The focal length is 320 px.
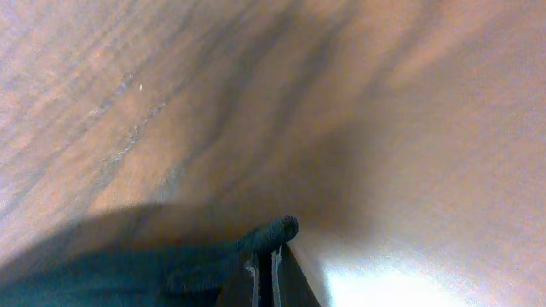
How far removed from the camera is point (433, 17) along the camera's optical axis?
0.390ft

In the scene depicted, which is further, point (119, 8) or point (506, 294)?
point (119, 8)

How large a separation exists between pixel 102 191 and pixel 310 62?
10.3 centimetres

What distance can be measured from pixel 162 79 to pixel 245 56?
0.121ft

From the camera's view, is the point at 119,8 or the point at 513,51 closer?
the point at 513,51

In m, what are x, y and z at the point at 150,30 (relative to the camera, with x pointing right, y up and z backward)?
(-0.052, 0.052, -0.134)

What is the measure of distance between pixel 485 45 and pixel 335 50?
53 millimetres

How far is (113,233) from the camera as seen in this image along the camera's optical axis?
135 millimetres

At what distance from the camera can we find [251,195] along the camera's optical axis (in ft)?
0.419

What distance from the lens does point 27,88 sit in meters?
0.142

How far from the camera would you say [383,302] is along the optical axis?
0.120 metres

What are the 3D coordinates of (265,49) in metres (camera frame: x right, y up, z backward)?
(-0.003, 0.041, -0.127)

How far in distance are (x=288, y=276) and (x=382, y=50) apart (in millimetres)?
90

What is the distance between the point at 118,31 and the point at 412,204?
13.9 cm

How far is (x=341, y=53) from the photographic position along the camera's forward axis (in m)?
0.123

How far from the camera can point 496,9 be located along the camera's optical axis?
116 millimetres

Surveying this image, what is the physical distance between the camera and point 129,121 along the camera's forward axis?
13.5cm

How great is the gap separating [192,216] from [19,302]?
0.092 meters

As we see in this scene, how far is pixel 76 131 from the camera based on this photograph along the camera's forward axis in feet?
0.453

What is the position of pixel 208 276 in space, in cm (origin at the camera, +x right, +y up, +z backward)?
(-2.6, -5.0, -12.7)
